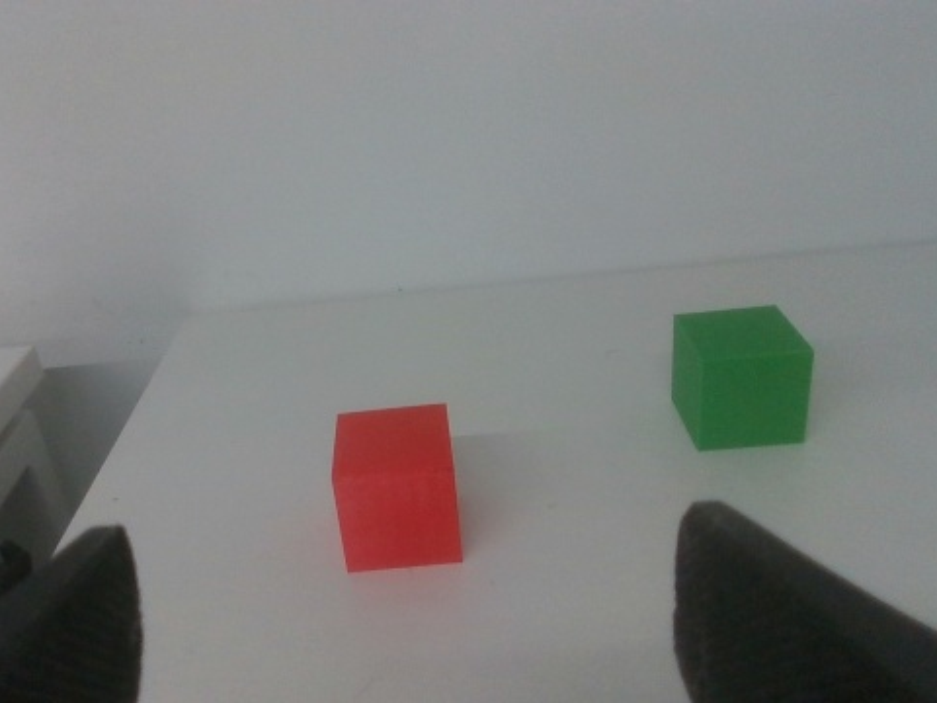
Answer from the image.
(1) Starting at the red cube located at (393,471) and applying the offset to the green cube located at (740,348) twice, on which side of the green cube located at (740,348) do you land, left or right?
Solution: right
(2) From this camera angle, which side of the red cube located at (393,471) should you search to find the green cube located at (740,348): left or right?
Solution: right
